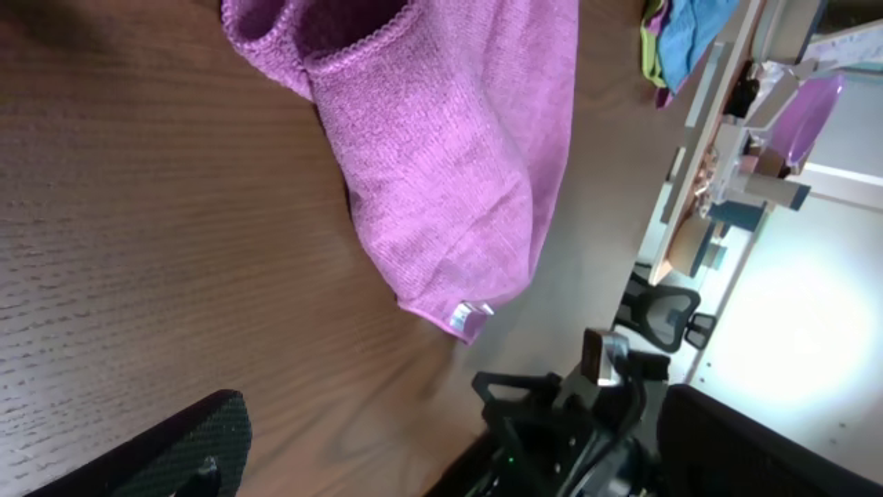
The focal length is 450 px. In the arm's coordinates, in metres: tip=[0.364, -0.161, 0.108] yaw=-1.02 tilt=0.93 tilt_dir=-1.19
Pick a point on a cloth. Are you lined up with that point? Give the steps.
Cloth: at (433, 78)
Where the gripper would land if lowered vertically: (170, 228)
Error right in the image ≈ 0.086 m
Error up in the image ≈ 0.041 m
Image right, in the arm's axes = (cos(yaw), sin(yaw)) = (cos(-1.02), sin(-1.02)) = (0.523, -0.852)
Image up, in the arm's axes = (-sin(yaw), cos(yaw)) = (0.852, 0.523)
Move = error right × image right + error up × image up = 0.086 × (0.523, -0.852) + 0.041 × (0.852, 0.523) = (0.080, -0.052) m
New position = tip + move = (0.364, -0.161) + (0.080, -0.052) = (0.444, -0.213) m
Distance to move = √(0.080² + (-0.052)²) = 0.095 m
Lined up (within 0.02 m)? 0.095 ≥ 0.02, so no
